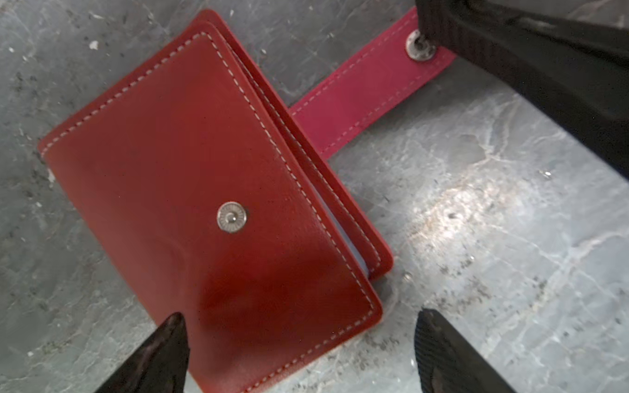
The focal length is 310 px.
How far does the grey marbled worktop at (3,14) lie from the point of view of this shot?
A) 2.3 centimeters B) 10.6 centimeters C) 3.8 centimeters D) 6.4 centimeters
B)
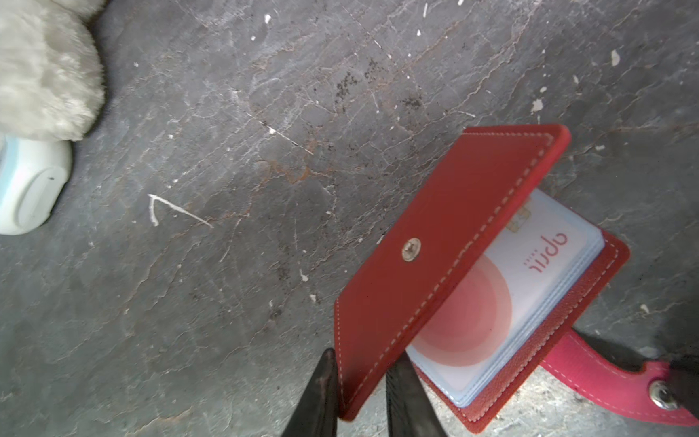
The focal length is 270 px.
How far does the point at (229,231) lie from the point of view of this shot?
A) 4.5 centimeters B) 19.2 centimeters C) 9.3 centimeters D) 39.9 centimeters
B)
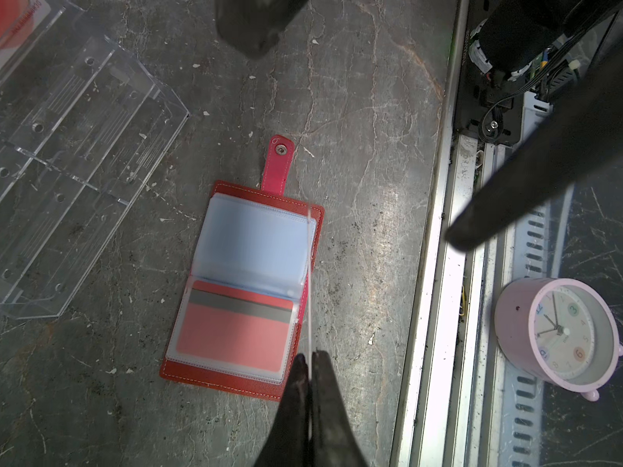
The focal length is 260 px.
How far does the point at (152,257) lie from the point of view of this shot?
A) 22.9 centimeters B) 69.5 centimeters C) 121.1 centimeters D) 39.9 centimeters
A)
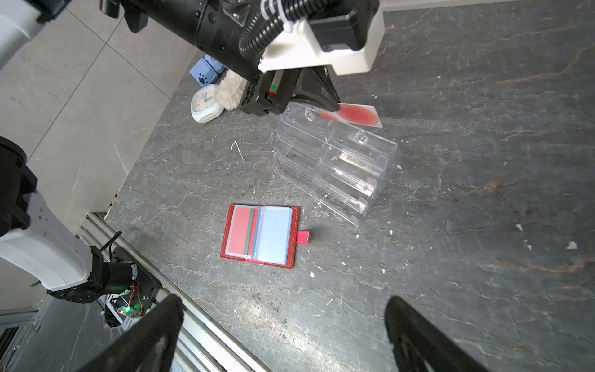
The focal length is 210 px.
How far does the point at (499,30) lie from the point of view of this shot?
A) 82.5 centimeters B) 36.1 centimeters C) 23.9 centimeters D) 54.6 centimeters
B)
